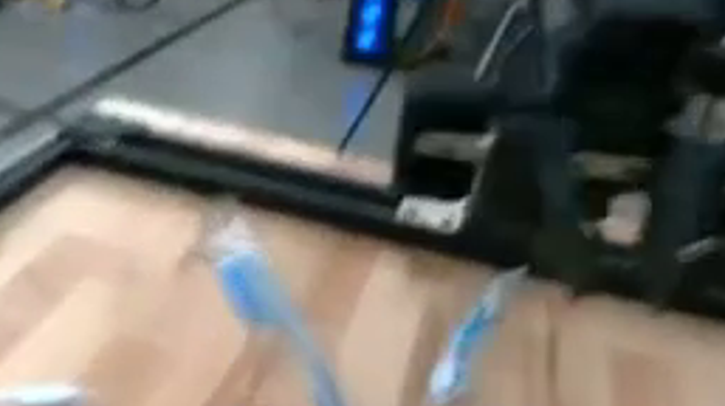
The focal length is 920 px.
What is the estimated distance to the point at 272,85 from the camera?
3.85 meters

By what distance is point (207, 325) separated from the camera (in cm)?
57.3

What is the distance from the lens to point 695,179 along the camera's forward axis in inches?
15.27

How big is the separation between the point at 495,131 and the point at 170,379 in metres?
0.24

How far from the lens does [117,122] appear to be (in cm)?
82.4

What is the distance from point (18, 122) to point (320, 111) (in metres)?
1.17

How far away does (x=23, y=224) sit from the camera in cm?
64.9

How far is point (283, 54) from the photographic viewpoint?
4274 millimetres

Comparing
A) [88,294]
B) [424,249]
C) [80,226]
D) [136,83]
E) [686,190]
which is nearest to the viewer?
[686,190]

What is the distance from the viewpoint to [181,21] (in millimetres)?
4527

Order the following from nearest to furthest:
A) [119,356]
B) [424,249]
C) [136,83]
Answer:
[119,356] → [424,249] → [136,83]

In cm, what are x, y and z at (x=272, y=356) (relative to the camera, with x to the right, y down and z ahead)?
(-5.6, 9.5, 55.4)

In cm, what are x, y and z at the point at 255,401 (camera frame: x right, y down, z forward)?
(-6.1, 11.3, 50.7)

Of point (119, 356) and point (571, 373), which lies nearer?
point (119, 356)

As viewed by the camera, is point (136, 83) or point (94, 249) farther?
point (136, 83)

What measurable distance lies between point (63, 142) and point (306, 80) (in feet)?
10.67

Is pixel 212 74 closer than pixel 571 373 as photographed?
No

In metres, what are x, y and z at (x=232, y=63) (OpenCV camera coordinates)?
(-0.575, -0.601, 4.033)

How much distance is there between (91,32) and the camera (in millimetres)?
4079

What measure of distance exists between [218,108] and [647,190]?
10.341ft

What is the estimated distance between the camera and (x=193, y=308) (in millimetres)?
588

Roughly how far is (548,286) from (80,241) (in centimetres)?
35.7

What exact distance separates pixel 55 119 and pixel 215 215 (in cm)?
253.4
